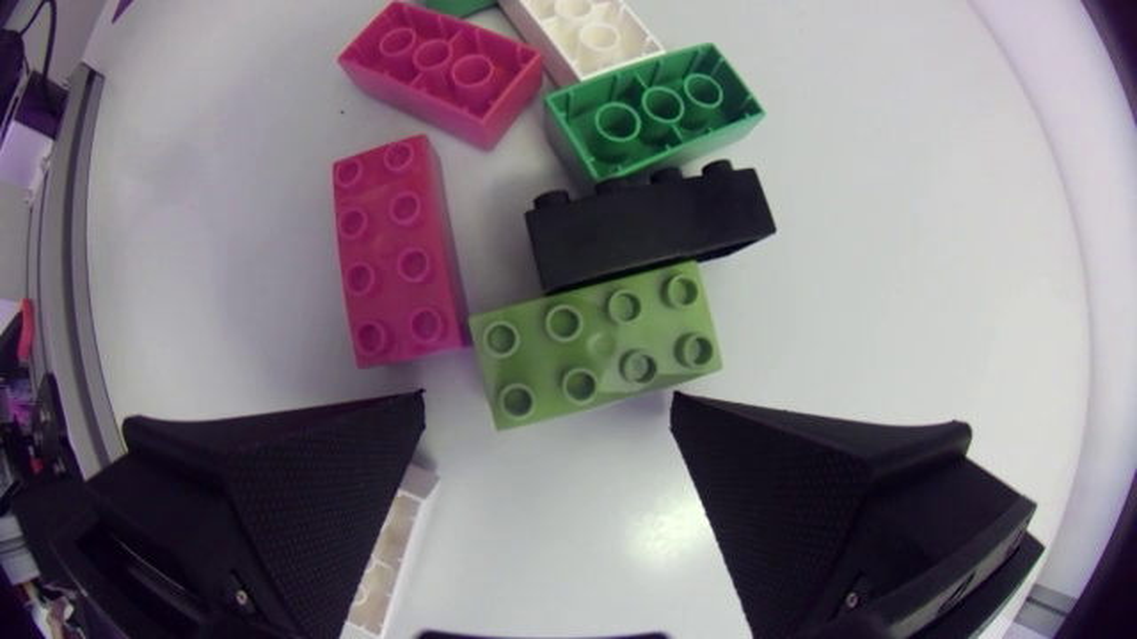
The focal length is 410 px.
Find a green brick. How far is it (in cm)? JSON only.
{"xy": [658, 109], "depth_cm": 11.2}
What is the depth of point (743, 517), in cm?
7.0
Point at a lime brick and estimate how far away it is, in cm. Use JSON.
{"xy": [601, 348], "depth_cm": 10.1}
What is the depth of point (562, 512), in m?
0.12
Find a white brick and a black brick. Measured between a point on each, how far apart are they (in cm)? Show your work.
White brick: at (395, 544), depth ≈ 9.3 cm
Black brick: at (652, 226), depth ≈ 9.4 cm
Gap across the image ≈ 11.1 cm
Depth gap = 9.4 - 9.3 = 0.1 cm
Total distance = √(gap across the image² + depth gap²) = √(11.1² + 0.1²) = 11.1 cm
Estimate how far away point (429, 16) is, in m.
0.11
